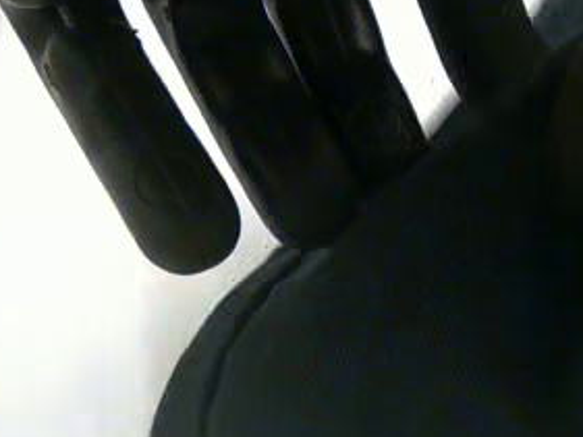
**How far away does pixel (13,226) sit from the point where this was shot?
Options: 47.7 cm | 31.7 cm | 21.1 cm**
31.7 cm

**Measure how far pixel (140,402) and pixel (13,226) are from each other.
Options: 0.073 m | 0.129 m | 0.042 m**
0.129 m

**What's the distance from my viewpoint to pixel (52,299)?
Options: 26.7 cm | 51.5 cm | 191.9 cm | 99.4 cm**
26.7 cm

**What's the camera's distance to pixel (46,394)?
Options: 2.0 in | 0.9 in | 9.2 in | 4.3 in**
9.2 in

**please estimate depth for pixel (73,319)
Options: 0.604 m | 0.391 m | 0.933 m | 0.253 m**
0.253 m

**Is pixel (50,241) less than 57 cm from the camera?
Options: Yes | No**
Yes

